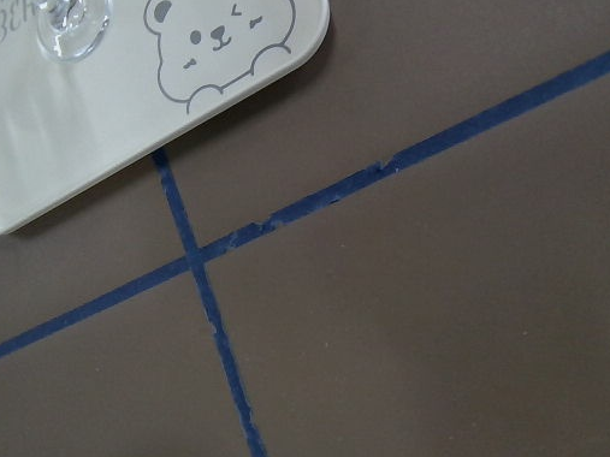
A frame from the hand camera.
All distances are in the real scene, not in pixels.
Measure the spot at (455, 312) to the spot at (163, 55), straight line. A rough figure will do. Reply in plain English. ~0.25 metres
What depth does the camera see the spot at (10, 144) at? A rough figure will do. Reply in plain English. Maybe 0.42 metres.
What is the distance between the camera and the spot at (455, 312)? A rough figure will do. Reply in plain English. About 0.29 metres.
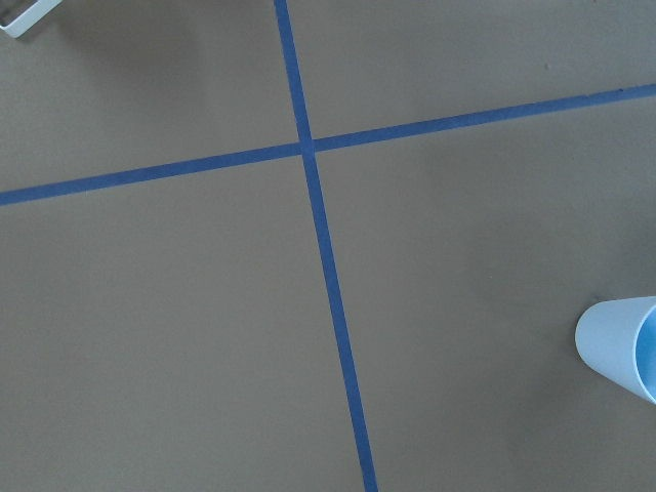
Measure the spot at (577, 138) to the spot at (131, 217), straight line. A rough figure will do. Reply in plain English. ~0.36 metres
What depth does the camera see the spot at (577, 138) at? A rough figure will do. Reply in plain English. Maybe 0.39 metres.
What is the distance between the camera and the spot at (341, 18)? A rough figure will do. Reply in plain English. About 0.38 metres.
